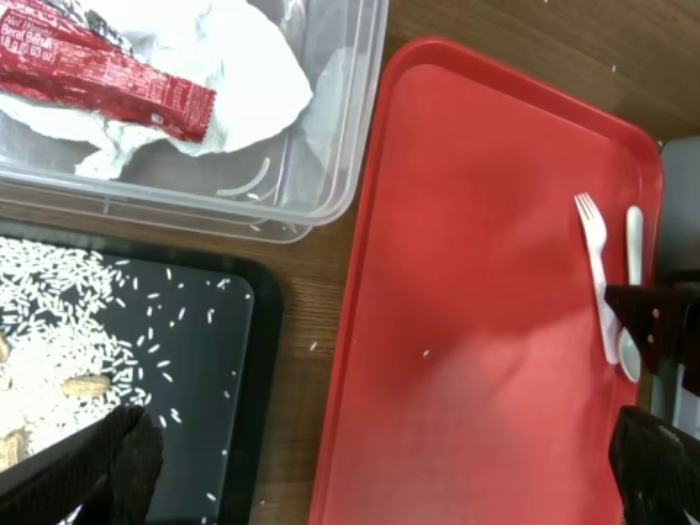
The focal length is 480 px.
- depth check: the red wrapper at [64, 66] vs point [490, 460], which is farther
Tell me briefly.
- It's point [490, 460].
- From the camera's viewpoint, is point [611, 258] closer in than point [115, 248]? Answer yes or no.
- no
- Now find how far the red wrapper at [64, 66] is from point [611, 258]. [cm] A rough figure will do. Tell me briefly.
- I get 42cm.
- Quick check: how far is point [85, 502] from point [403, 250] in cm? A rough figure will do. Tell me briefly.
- 27cm
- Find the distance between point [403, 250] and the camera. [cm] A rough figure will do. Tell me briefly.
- It's roughly 34cm from the lens.
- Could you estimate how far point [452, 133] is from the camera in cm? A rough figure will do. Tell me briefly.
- 35cm.
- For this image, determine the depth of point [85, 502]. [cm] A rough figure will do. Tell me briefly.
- Approximately 8cm.
